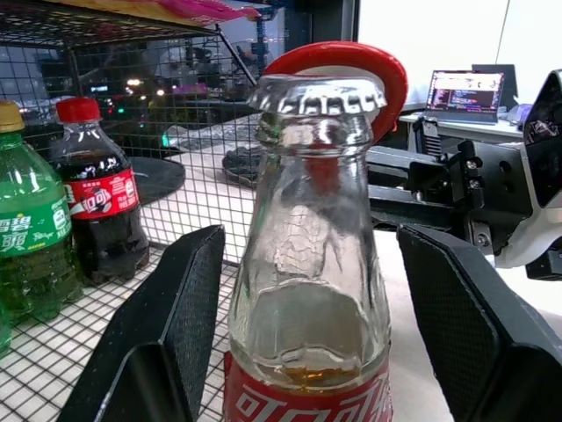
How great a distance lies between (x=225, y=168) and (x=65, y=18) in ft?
1.328

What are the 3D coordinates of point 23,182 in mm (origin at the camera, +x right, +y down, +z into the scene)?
(-171, -19, 228)

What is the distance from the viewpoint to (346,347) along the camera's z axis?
0.084m

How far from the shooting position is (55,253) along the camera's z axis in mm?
250

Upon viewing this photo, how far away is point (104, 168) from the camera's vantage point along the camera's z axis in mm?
275

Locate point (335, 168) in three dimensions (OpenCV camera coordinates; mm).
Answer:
(13, -10, 81)

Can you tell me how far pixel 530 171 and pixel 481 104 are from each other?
1.452 meters

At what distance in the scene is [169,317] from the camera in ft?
0.215

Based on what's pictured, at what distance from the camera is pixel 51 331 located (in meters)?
0.253

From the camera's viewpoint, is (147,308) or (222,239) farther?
(222,239)

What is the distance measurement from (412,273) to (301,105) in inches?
2.23

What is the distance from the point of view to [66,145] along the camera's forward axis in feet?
0.885

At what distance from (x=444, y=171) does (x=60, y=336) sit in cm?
27.7

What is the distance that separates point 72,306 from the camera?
0.280 m

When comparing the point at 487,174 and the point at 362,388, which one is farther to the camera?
the point at 487,174

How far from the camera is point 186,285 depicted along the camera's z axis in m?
0.074

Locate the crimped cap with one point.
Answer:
[318, 94]

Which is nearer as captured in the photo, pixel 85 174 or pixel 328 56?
pixel 328 56
